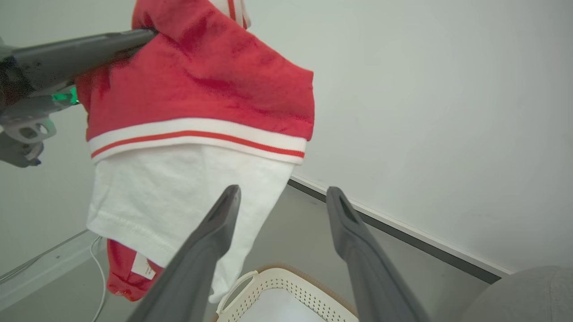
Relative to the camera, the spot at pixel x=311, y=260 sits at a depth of 730 mm.
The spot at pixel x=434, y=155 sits 558 mm from the camera.
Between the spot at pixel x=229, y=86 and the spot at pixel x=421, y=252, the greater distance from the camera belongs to the spot at pixel x=421, y=252.
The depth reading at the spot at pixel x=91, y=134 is 129 mm.
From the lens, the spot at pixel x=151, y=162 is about 130 mm away.
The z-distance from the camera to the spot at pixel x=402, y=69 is 524 mm.
